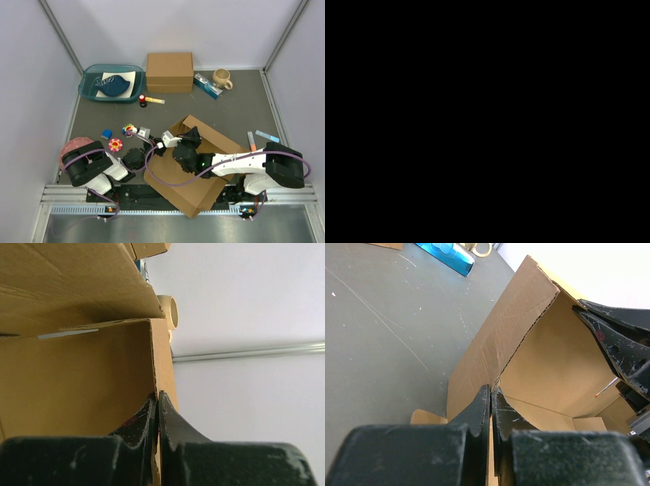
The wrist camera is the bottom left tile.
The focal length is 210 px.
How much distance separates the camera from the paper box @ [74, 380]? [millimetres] around 191 millimetres
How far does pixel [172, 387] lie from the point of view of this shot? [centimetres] around 16.2 centimetres
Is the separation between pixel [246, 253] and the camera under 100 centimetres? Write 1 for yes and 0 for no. 1
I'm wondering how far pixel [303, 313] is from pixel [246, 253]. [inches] around 11.1 inches
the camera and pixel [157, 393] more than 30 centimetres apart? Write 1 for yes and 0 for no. 0
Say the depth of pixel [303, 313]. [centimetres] around 64.7 centimetres
